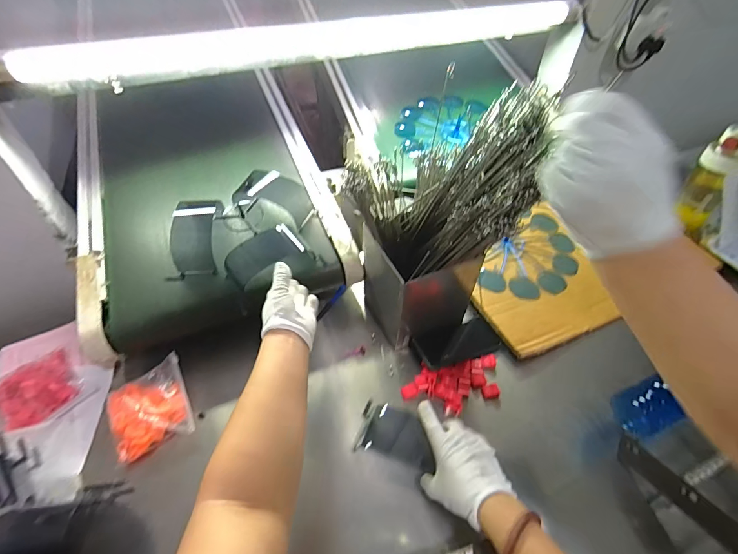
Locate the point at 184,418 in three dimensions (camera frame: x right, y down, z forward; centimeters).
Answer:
(-30.1, 23.2, 60.4)

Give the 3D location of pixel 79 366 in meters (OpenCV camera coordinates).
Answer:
(-0.521, 0.160, 0.663)

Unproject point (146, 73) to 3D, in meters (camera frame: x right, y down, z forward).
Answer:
(-0.418, -0.382, 0.692)

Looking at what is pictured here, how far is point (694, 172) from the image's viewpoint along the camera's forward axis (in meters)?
0.890

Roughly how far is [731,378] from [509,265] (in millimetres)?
587

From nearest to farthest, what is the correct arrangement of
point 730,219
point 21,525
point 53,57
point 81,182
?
point 21,525 < point 53,57 < point 81,182 < point 730,219

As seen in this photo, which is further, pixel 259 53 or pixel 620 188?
pixel 259 53

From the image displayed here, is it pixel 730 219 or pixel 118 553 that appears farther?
pixel 730 219

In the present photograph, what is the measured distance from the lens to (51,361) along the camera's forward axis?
25.36 inches

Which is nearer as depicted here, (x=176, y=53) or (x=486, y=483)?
(x=486, y=483)

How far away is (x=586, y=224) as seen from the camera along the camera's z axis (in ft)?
0.951

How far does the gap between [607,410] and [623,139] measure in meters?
0.501

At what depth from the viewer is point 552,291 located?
78.9 cm

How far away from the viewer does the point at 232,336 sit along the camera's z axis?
68.1cm

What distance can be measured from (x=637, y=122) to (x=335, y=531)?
2.476 feet

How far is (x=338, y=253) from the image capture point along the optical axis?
713mm

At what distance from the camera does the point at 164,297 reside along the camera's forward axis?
0.646 meters

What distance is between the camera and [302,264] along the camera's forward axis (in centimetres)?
70.0

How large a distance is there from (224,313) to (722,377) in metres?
0.646

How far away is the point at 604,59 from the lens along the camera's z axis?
3.332 ft

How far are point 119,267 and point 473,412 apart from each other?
68.6cm

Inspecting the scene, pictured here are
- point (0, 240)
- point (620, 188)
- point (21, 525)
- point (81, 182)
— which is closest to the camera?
point (620, 188)

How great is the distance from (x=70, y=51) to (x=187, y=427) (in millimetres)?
677
